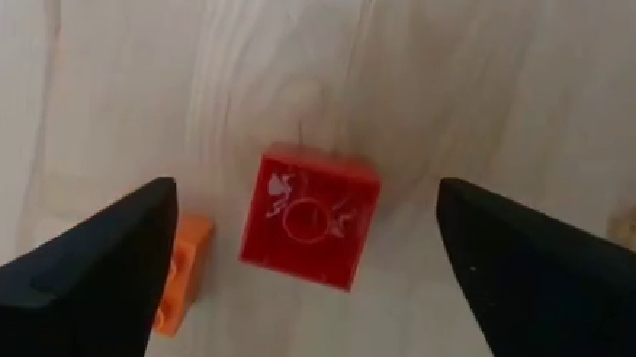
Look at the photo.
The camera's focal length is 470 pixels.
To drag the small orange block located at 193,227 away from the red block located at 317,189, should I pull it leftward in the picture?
Yes

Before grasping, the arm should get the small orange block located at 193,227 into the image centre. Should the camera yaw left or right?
Left

